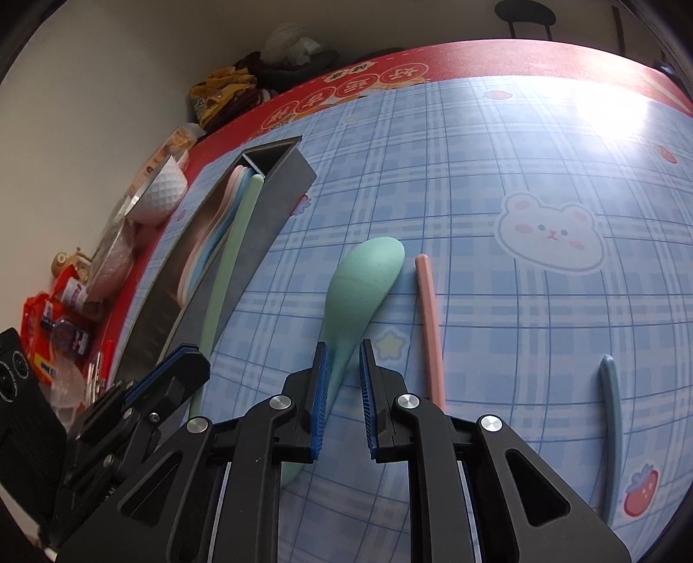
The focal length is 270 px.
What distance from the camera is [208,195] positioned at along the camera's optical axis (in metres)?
0.227

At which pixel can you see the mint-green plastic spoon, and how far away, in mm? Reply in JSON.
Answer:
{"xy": [364, 282], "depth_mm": 128}

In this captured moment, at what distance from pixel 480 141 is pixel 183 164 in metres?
0.604

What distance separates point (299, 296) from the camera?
167 mm

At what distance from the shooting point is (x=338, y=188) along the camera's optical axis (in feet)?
0.656

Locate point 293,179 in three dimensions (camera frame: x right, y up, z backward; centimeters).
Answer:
(-3.9, 8.7, -20.0)

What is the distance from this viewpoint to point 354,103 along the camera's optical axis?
0.273m

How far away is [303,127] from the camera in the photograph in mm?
297

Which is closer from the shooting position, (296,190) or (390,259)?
(390,259)

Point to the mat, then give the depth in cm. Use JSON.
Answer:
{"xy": [477, 173], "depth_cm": 14.7}

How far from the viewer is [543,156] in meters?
0.127

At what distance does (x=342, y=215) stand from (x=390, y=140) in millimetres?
89

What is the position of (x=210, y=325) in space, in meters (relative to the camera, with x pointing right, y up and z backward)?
(-0.065, -0.019, -0.121)

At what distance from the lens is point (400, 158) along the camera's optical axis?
0.185 metres

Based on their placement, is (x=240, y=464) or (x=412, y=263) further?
(x=412, y=263)

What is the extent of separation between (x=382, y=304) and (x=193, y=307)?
122 mm

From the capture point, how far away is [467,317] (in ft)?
0.376

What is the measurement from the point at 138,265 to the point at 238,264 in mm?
365

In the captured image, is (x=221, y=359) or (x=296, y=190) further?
(x=296, y=190)

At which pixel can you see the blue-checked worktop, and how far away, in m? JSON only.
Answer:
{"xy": [498, 143], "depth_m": 0.149}
